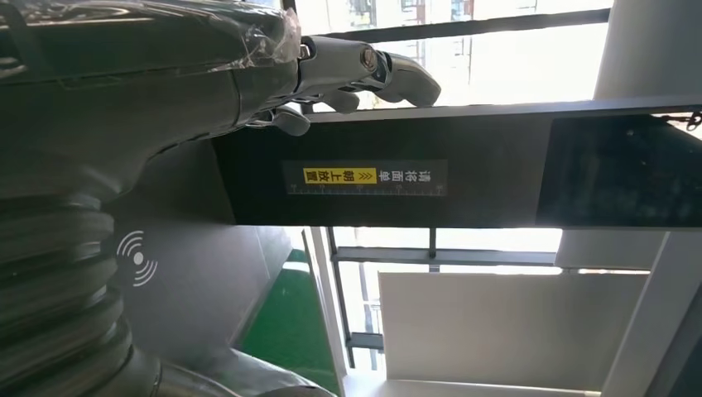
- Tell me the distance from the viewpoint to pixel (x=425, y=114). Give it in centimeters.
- 37.2 cm
